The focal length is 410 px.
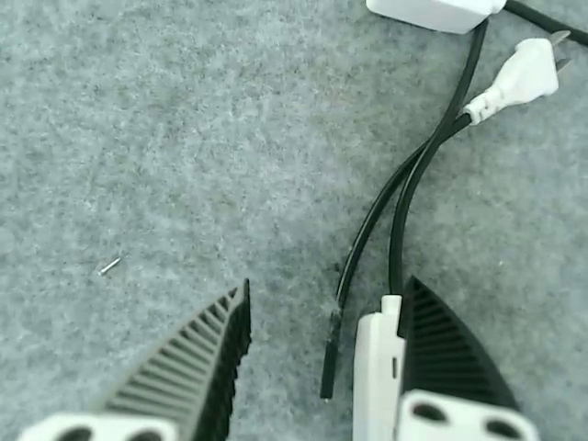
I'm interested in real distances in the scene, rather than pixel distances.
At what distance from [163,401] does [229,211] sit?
0.093m

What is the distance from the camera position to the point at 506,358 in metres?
0.163

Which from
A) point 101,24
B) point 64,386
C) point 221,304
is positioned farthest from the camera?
point 101,24

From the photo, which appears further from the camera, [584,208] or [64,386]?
[584,208]

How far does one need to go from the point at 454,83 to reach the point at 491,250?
72 mm

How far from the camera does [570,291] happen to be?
0.553 feet

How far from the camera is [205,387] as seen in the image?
0.081 meters

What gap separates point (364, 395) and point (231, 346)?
0.213 feet

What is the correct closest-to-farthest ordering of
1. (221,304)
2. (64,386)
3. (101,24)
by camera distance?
1. (221,304)
2. (64,386)
3. (101,24)

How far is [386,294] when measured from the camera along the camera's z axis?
0.163m

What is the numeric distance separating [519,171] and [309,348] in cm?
11.4

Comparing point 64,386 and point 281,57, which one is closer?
point 64,386

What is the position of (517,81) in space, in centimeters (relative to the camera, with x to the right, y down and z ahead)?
(8.9, -5.5, 16.5)

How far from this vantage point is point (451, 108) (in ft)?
0.564

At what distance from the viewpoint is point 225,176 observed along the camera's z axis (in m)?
0.166

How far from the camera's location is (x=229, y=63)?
173mm

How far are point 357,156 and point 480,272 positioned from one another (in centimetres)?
6.8

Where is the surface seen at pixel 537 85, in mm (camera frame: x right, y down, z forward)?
(98, -53, 167)

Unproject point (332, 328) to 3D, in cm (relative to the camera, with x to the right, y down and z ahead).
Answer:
(1.5, 4.2, 15.9)

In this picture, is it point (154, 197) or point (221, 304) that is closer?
point (221, 304)

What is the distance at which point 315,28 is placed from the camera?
0.178 m

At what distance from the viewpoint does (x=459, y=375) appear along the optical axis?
73 mm

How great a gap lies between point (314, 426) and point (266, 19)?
16.5 centimetres
